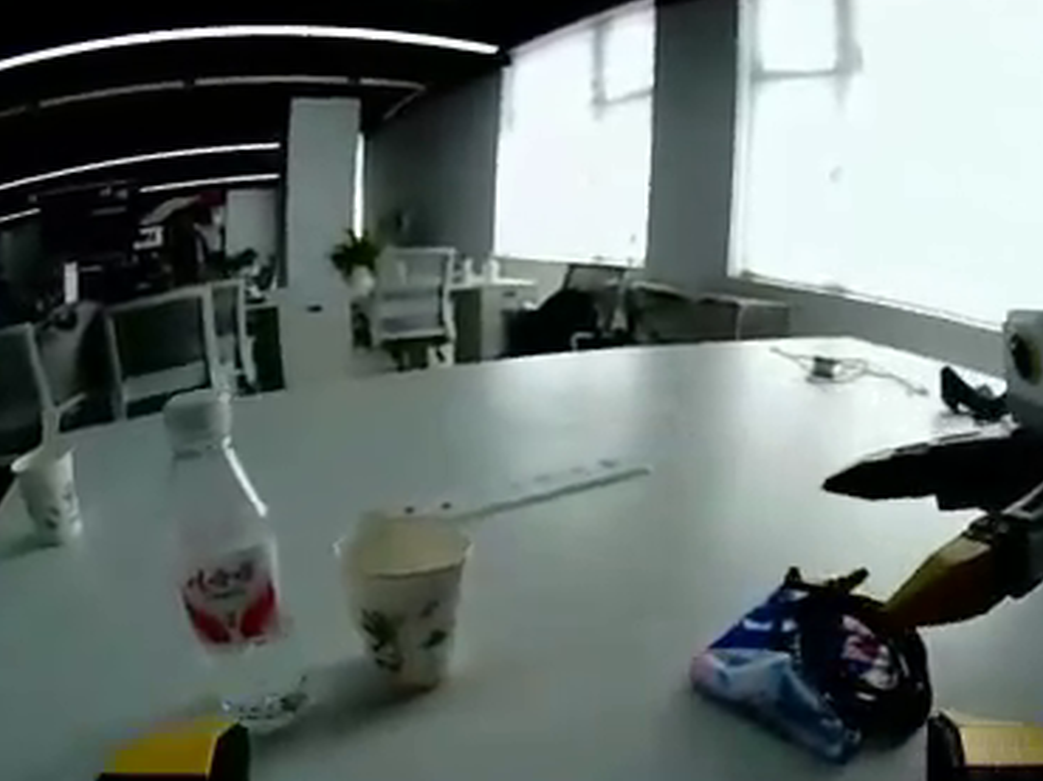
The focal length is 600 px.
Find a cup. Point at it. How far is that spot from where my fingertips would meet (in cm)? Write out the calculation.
Where the fingertips would meet: at (558, 708), depth: about 12.4 cm
Cup: at (407, 599), depth: about 28.9 cm
Forward = object depth - fingertip depth = 28.9 - 12.4 = 16.5 cm
Right of the fingertips: about -7.9 cm
Down from the fingertips: about 1.1 cm
Straight-line distance = sqrt(forward^2 + right^2 + down^2) = sqrt(16.5^2 + (-7.9)^2 + 1.1^2) = 18.3 cm
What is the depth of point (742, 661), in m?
0.314
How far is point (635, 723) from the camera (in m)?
0.301
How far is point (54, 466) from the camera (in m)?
0.404
